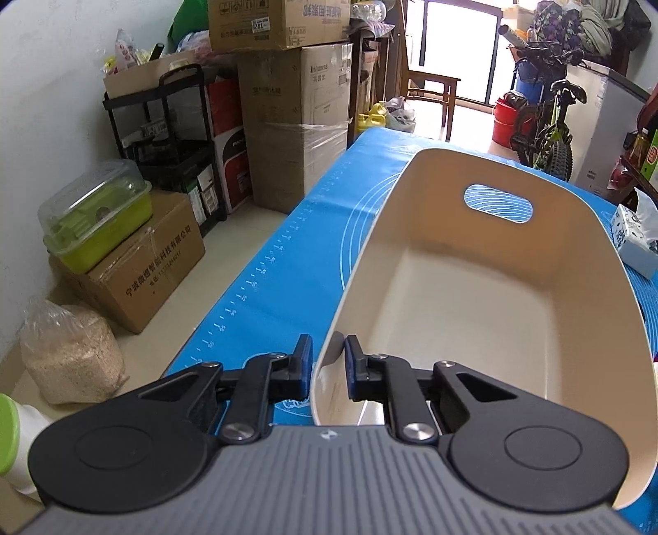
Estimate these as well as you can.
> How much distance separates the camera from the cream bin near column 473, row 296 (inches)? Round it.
12 inches.
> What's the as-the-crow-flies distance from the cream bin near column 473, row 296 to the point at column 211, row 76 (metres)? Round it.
1.00 metres.
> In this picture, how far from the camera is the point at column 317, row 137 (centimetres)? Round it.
96 centimetres.
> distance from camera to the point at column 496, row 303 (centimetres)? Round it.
29 centimetres.
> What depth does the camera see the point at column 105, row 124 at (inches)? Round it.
30 inches.
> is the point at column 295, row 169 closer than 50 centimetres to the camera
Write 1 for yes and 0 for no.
0
